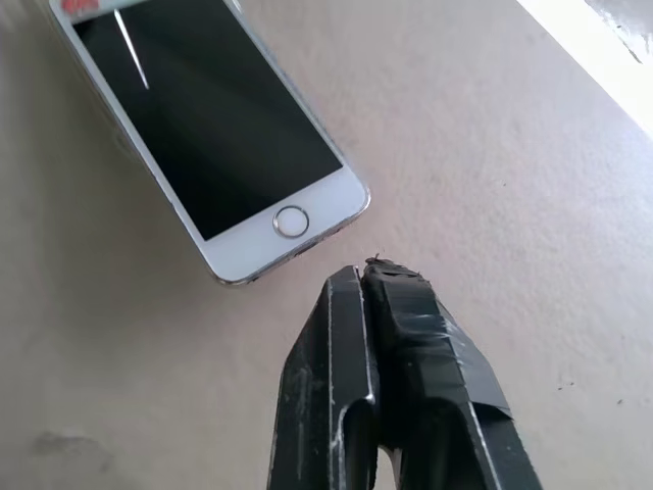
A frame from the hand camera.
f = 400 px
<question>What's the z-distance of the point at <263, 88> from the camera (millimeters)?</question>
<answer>It's roughly 141 mm from the lens.</answer>
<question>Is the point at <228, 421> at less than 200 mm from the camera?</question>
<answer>Yes</answer>
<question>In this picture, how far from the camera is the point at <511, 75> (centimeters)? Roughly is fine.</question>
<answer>19 cm from the camera.</answer>
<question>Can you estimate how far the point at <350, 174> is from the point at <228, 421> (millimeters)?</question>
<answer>87 mm</answer>
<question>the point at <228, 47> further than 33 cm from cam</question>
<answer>No</answer>
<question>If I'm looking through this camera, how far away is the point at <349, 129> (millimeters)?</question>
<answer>Close to 155 mm.</answer>
